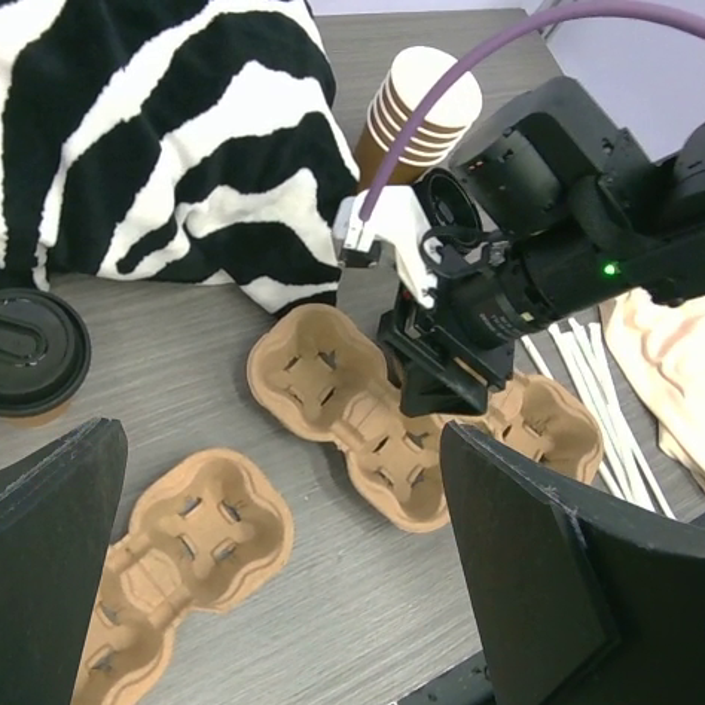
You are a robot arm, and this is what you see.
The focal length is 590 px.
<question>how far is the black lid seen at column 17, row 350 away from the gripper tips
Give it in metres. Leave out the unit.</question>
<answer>0.280</answer>
